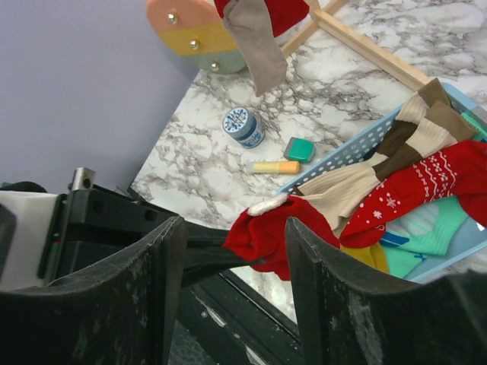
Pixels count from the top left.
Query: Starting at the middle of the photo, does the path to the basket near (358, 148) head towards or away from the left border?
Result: away from
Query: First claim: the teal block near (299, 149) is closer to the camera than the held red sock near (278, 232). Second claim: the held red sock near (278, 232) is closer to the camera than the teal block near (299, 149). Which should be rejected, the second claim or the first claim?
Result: the first claim
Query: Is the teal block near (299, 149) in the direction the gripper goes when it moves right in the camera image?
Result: yes
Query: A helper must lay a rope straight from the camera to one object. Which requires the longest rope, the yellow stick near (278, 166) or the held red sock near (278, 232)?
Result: the yellow stick
